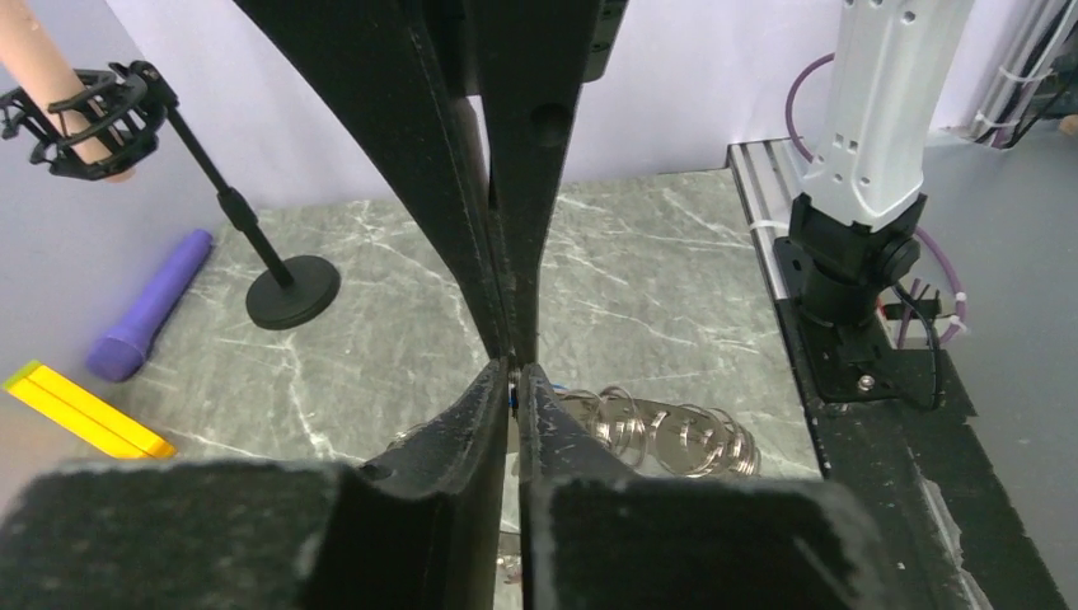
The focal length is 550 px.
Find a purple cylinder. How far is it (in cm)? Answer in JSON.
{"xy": [117, 356], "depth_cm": 58.5}
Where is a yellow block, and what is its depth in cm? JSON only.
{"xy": [38, 386], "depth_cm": 48.5}
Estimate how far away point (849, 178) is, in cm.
36.7
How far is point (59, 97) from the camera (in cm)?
38.3
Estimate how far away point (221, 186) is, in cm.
53.2
